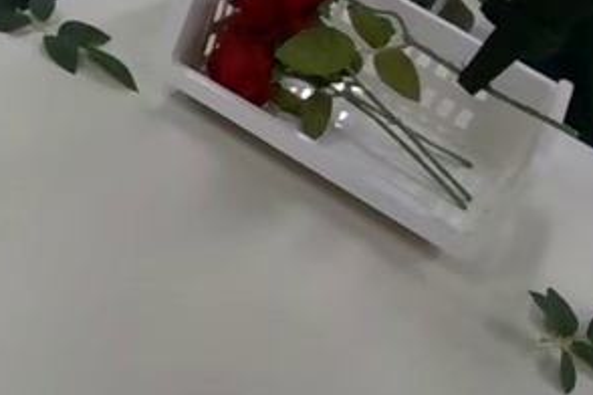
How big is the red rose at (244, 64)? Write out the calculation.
Actual size ≈ 6.1 cm
Edge pixels: (214, 47), (268, 78)
Size in pixels = √((268 − 214)² + (78 − 47)²) = 62 px
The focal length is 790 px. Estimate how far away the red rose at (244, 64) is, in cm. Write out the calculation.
Depth = focal length × actual size ÷ size in pixels = 790 × 6.1 ÷ 62 = 77.7 cm
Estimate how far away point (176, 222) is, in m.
0.648
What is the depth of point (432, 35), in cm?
88.8
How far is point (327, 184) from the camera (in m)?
0.765
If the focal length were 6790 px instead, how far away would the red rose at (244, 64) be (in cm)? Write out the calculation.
Depth = focal length × actual size ÷ size in pixels = 6790 × 6.1 ÷ 62 = 668.0 cm
